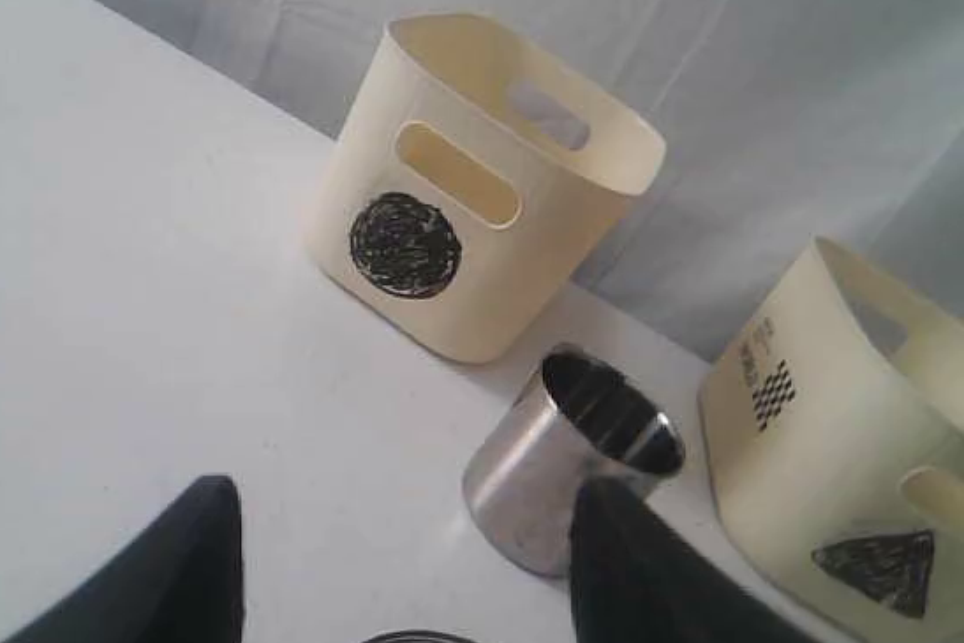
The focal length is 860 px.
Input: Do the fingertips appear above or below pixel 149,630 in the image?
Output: The fingertips appear above pixel 149,630 in the image.
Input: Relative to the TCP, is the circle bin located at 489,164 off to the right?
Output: Yes.
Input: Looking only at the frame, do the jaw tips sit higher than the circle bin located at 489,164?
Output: No.
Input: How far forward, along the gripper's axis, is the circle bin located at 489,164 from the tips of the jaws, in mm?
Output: The circle bin located at 489,164 is 353mm ahead.
